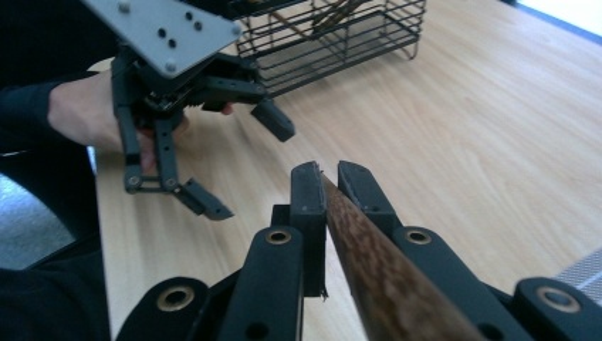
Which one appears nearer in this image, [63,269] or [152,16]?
[152,16]

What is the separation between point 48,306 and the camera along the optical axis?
26.3 cm

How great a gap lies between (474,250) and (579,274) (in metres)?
0.07

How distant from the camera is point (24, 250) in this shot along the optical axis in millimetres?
1072

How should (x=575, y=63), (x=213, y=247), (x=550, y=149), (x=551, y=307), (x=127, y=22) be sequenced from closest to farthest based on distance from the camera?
(x=551, y=307) < (x=127, y=22) < (x=213, y=247) < (x=550, y=149) < (x=575, y=63)

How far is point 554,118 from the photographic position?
1.029 feet

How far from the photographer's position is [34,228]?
112.6cm

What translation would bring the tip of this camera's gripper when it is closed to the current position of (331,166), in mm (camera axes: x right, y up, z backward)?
(21, 10, -181)

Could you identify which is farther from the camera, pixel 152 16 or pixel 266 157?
pixel 266 157

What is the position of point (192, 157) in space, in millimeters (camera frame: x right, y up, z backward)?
(-110, 13, -314)

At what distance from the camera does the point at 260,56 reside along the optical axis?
0.40m

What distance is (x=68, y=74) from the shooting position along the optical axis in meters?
1.06

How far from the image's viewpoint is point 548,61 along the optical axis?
1.224ft

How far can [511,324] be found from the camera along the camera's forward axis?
0.157ft

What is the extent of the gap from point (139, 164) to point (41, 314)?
0.570 feet

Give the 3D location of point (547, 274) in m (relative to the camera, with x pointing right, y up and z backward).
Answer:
(0.177, -0.075, -0.219)

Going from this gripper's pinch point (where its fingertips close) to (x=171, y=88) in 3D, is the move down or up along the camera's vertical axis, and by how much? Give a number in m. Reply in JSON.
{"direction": "up", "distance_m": 0.062}

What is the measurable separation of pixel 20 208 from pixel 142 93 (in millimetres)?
1396

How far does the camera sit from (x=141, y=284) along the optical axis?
0.23m

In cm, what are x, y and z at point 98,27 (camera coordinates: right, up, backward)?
(-66.7, 47.1, -101.2)

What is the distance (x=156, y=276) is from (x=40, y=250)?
1.17m

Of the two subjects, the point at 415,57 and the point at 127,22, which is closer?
the point at 127,22

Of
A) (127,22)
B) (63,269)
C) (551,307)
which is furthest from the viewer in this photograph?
(63,269)

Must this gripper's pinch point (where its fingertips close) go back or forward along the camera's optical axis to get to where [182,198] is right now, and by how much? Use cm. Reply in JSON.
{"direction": "forward", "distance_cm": 10.0}

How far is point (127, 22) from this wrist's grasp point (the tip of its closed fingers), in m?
0.15

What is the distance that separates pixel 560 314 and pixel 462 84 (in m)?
0.36

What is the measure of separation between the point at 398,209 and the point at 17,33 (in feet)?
3.99
